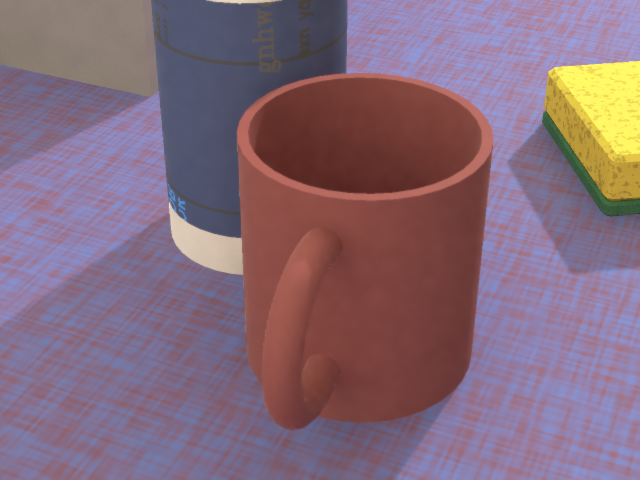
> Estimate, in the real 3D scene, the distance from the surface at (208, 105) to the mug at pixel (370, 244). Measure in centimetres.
8.6 cm
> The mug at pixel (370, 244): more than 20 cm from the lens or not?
Yes
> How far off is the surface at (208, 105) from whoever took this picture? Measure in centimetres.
35.0 cm
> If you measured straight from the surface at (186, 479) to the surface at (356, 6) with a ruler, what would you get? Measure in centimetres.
31.8 cm
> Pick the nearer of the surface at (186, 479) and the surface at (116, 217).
The surface at (186, 479)
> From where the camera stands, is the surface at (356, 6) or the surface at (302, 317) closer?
The surface at (302, 317)
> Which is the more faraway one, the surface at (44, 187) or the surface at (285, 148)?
The surface at (44, 187)
